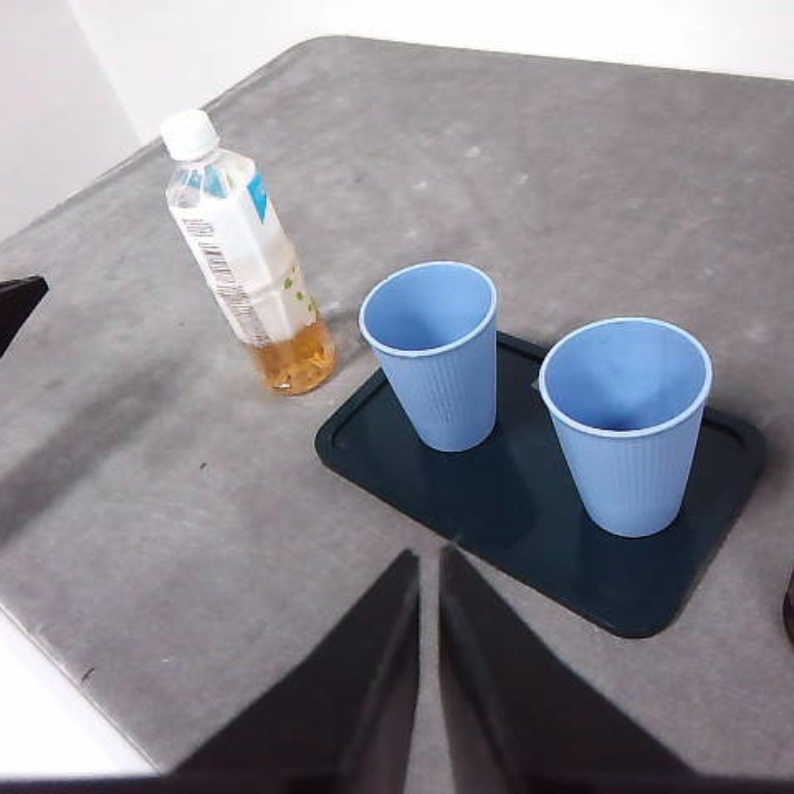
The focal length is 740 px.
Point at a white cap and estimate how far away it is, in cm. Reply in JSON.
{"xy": [189, 136], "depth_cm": 45.2}
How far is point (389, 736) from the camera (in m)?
0.089
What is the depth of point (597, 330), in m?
0.403
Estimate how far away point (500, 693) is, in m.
0.078
